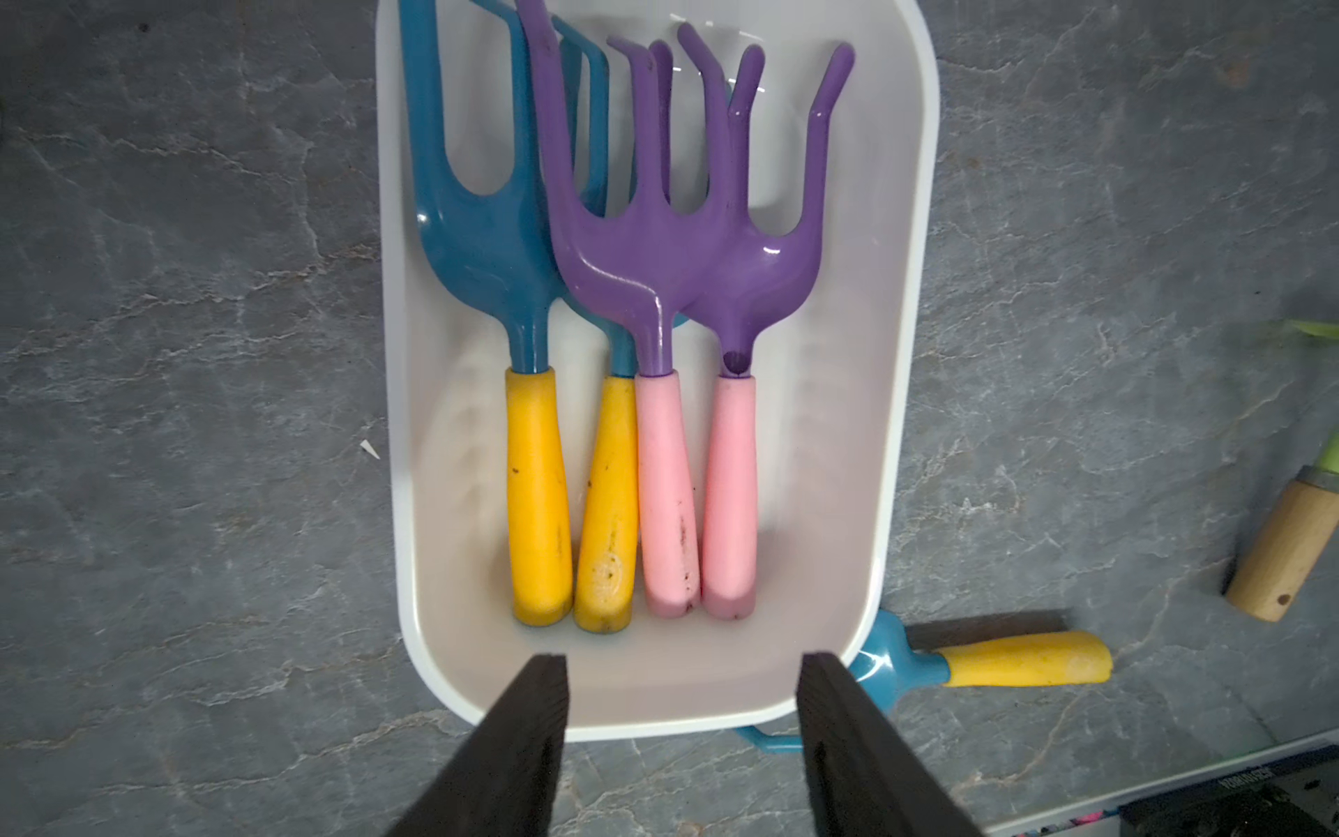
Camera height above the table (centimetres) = 21
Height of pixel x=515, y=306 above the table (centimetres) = 4
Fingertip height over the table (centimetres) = 13
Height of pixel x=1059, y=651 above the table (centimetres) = 2
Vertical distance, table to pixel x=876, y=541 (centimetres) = 6
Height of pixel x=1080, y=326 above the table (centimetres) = 0
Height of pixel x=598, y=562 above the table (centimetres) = 3
